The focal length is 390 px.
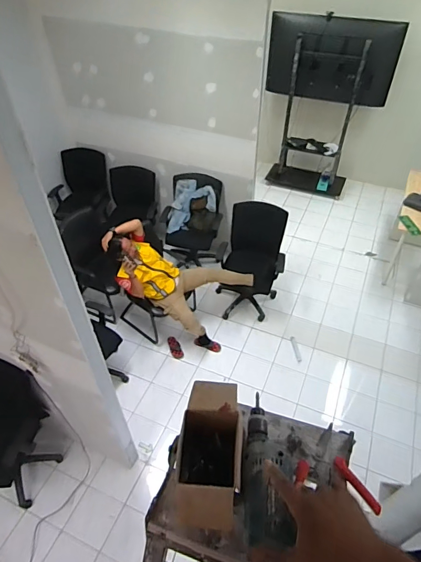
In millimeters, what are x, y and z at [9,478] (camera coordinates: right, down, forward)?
(-1231, 1209, 2404)

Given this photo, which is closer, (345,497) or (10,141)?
(345,497)

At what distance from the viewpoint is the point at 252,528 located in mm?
530

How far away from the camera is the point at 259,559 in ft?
1.809

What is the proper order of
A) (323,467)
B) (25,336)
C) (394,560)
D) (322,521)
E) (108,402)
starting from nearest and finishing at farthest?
(394,560), (322,521), (323,467), (25,336), (108,402)

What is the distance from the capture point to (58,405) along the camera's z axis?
2.642 metres

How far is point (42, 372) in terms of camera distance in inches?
92.89

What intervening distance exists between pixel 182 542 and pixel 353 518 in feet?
0.887

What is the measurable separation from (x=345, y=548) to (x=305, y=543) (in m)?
0.044

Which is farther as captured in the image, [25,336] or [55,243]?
[25,336]

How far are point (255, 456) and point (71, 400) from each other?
7.703 feet

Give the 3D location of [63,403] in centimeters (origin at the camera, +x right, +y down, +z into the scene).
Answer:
(-98.6, 82.0, 264.2)

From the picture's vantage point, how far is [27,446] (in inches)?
98.76

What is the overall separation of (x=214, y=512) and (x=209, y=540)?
0.065 m

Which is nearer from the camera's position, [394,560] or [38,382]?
[394,560]

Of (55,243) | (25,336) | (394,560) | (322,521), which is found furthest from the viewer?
(25,336)

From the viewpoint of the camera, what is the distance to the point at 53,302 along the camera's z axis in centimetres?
201.2

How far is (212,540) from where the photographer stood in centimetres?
57.5

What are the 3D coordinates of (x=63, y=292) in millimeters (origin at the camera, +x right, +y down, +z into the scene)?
(-612, 47, 1634)

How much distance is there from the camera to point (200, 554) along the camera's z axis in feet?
1.906

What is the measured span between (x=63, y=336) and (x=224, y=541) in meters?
1.906

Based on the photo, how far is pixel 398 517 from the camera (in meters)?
1.949

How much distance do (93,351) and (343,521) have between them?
5.635 ft
